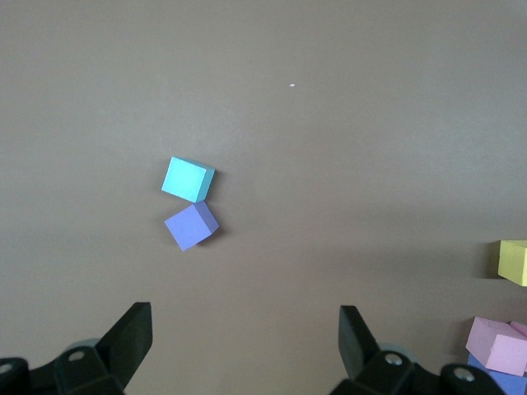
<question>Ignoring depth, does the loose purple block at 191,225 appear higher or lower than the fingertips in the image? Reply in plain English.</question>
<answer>In the image, the loose purple block at 191,225 appears higher than the fingertips.</answer>
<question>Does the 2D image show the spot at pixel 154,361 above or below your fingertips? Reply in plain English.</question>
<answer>In the 2D image, the spot at pixel 154,361 is below the fingertips.</answer>
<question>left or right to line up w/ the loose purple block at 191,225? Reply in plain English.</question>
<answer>To reach the loose purple block at 191,225, the hand has to go left.</answer>
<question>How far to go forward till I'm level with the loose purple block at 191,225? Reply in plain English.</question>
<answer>Only counting the approach direction, the loose purple block at 191,225 is forward of the fingertip plane by 0.365 metres.</answer>
